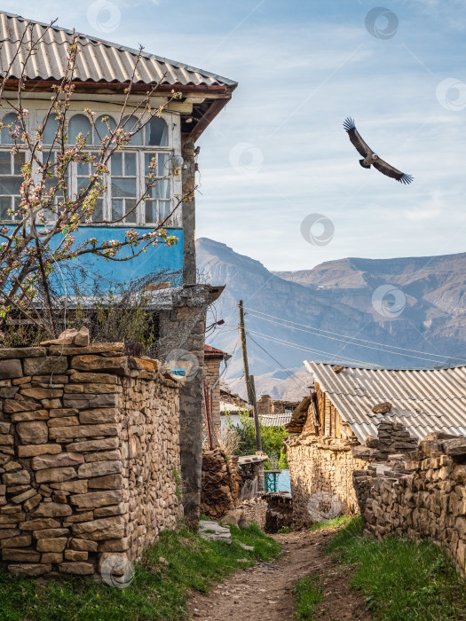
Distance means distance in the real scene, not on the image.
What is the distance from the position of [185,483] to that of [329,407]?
8694mm

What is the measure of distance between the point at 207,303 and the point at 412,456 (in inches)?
176

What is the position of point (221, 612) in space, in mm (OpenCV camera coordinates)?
(-126, 3308, 7973)

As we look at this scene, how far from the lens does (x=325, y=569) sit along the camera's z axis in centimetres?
1019

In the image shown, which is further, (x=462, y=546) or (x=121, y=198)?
(x=121, y=198)

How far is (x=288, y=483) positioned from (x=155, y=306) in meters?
30.3

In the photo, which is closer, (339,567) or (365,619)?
(365,619)

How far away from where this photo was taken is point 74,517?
684cm

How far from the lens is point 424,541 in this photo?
755 cm

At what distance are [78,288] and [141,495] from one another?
11.2ft

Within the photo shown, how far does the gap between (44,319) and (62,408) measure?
1.76 m

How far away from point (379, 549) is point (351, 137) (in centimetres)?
789

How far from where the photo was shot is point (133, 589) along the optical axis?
6934mm

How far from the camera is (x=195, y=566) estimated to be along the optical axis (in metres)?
9.19

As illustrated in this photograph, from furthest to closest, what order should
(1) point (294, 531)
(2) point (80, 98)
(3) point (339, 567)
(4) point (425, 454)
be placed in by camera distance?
(1) point (294, 531) → (2) point (80, 98) → (3) point (339, 567) → (4) point (425, 454)

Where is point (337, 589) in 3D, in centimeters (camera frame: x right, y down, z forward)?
(119, 316, 826)

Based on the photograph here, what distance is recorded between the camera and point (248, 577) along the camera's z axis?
10.5 m

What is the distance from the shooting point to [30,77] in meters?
10.9

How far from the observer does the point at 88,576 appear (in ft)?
22.2

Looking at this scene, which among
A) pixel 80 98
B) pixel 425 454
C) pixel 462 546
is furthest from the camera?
pixel 80 98

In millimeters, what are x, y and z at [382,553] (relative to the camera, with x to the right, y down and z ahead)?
(1705, 2775, 8328)

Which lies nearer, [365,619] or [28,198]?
[365,619]

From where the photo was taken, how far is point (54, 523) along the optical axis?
6805mm
